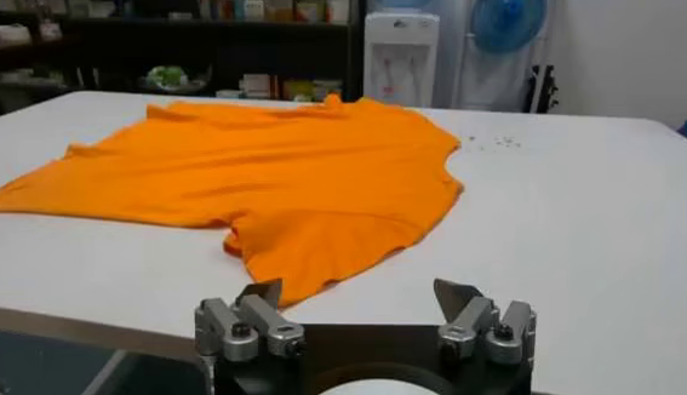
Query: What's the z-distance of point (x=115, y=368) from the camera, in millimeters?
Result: ~1044 mm.
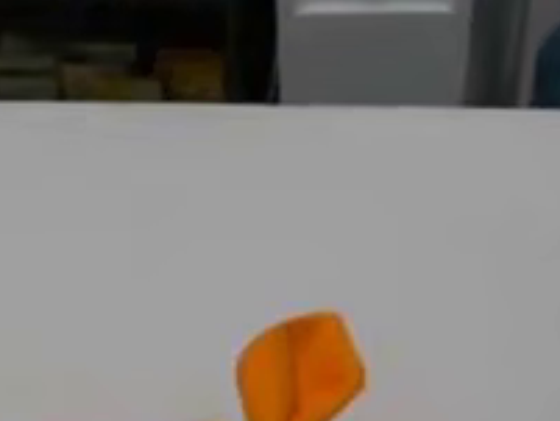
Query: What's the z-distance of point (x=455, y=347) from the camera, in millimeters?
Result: ~314 mm.
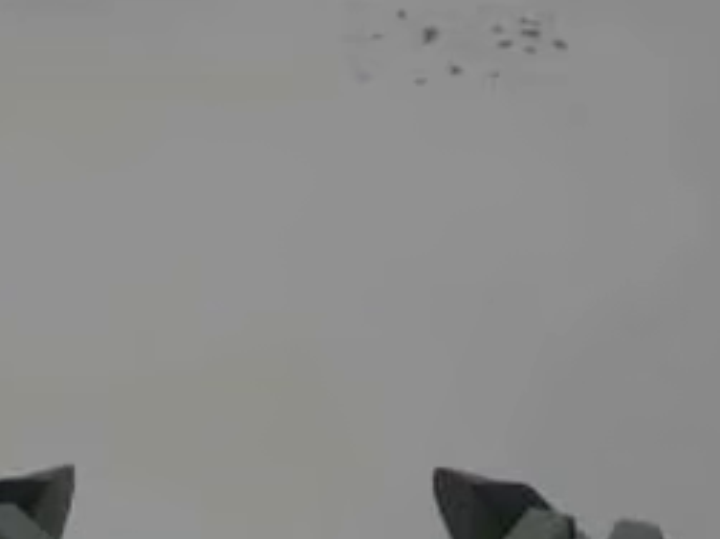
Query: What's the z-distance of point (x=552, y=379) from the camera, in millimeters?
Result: ~346 mm.
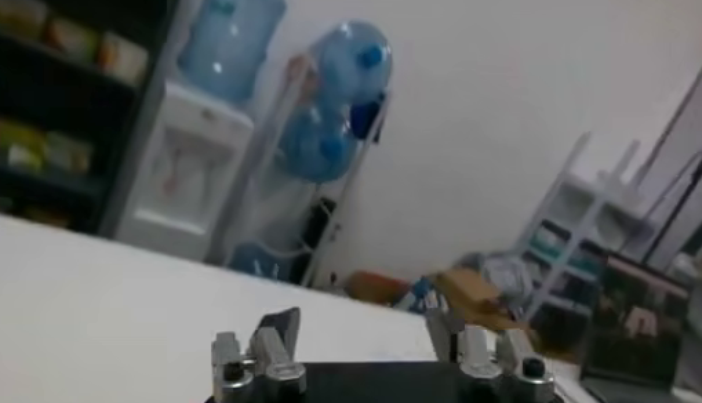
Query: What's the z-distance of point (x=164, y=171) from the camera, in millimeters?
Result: ~1463 mm.
